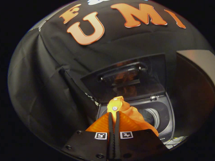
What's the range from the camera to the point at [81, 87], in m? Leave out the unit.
0.788

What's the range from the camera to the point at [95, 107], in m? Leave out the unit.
0.898

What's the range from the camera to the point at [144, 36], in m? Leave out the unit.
0.392

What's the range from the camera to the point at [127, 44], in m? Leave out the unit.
0.476

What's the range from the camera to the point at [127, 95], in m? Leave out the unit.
0.372

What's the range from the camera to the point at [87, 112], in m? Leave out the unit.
0.796

